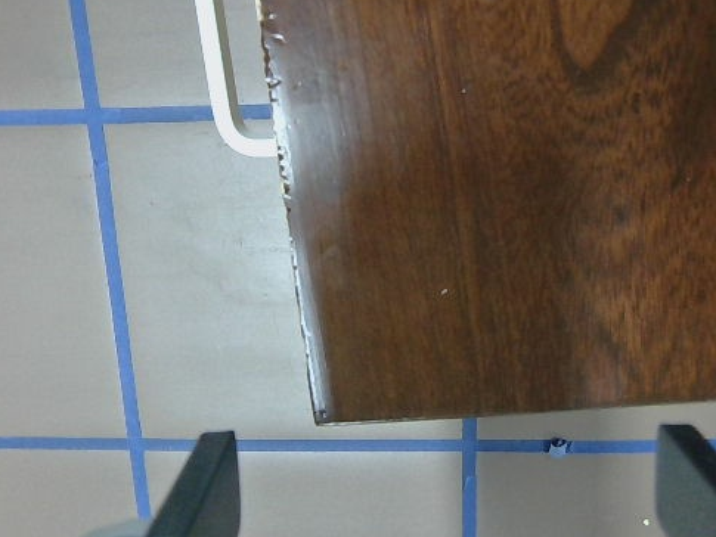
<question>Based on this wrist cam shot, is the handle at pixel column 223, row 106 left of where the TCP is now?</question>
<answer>yes</answer>
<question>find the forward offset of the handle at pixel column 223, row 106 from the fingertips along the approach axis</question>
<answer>5.0 in</answer>
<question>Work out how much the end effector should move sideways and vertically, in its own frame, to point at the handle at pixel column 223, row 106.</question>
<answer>3.2 in to the left / 3.2 in up</answer>
